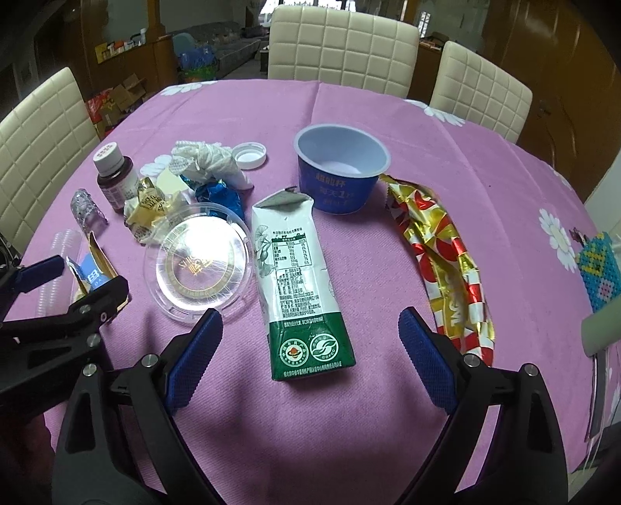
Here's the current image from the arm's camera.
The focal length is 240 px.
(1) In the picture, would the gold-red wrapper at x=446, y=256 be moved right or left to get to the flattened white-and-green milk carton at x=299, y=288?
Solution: left
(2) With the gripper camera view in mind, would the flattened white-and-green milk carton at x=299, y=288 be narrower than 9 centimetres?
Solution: yes
